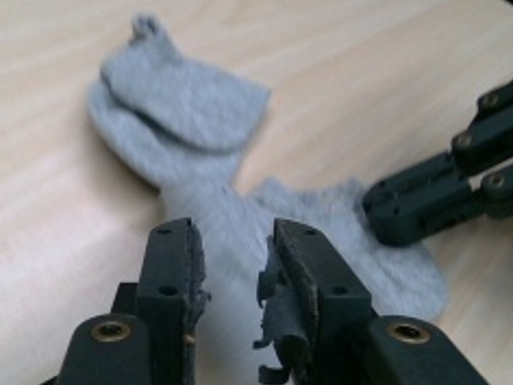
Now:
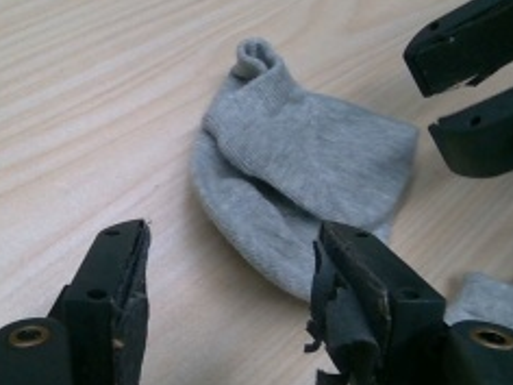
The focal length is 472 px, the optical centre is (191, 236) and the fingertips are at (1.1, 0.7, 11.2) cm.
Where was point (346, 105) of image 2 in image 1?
[216, 68]
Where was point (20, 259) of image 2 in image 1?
out of view
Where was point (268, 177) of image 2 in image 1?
[147, 111]
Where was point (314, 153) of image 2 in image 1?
[186, 100]
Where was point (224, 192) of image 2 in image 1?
[113, 120]
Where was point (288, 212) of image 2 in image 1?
[159, 134]
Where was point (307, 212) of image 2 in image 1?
[174, 136]
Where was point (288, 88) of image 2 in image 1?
[169, 51]
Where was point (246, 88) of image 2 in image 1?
[137, 49]
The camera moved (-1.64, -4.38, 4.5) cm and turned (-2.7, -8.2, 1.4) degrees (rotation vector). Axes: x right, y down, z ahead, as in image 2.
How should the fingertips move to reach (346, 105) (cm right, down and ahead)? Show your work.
Same point in image 1: (216, 68)
Lens distortion: small
With the camera's turn undone = (216, 68) rotated by (2.7, 8.2, -1.4) degrees = (281, 38)
Disparity in y = 38 - 105 = -67 px
Pixels from centre = 38 - 236 = -198 px
Depth = (focal length * move down - pixels from centre * move ahead) / disparity = (472 * (-4.38) - (-198) * 4.5) / (-67) = (-2067.36 - (-891)) / (-67) = -1176.36 / (-67) = 17.6 cm
Right of the camera = (x - centre x) * depth / focal length = (346 - 191) * 17.6 / 472 = 5.8 cm
Down from the camera = (y - centre y) * depth / focal length = (105 - 236) * 17.6 / 472 = -4.9 cm
Offset = (right, down, depth) - fingertips = (5.8, -4.9, 17.6) - (1.1, 0.7, 11.2) = (4.7, -5.6, 6.4) cm
Would closing now pinch that exact spot? no
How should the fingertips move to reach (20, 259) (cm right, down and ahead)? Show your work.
Same point in image 1: out of view, so can't triangulate
Depth ~ 14.5 cm
Right of the camera = (x - centre x) * depth / focal length = (20 - 191) * 14.5 / 472 = -5.3 cm
Down from the camera = (y - centre y) * depth / focal length = (259 - 236) * 14.5 / 472 = 0.7 cm
Offset = (right, down, depth) - fingertips = (-5.3, 0.7, 14.5) - (1.1, 0.7, 11.2) = (-6.4, 0.0, 3.3) cm
Would closing now pinch that exact spot? no
